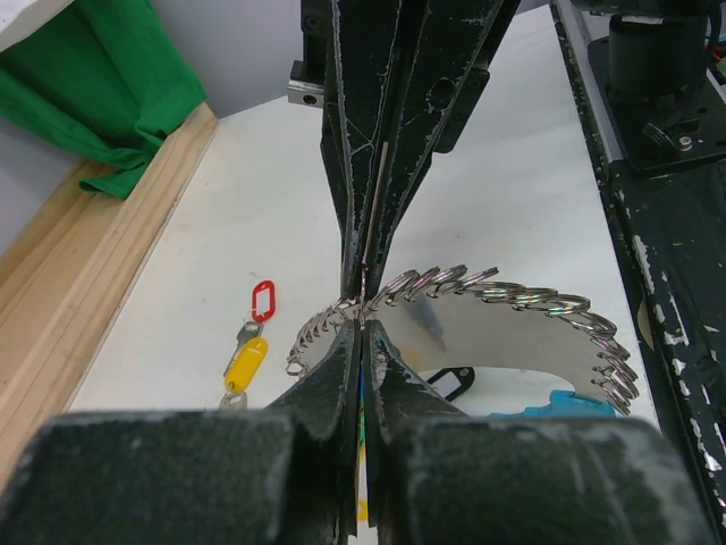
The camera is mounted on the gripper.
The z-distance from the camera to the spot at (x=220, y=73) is 713 mm.
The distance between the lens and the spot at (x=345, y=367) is 100 mm.
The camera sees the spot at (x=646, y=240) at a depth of 285 mm.
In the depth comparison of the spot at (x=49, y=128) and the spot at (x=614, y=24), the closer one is the spot at (x=614, y=24).
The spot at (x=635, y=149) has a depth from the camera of 325 mm.
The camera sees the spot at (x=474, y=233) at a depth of 352 mm.
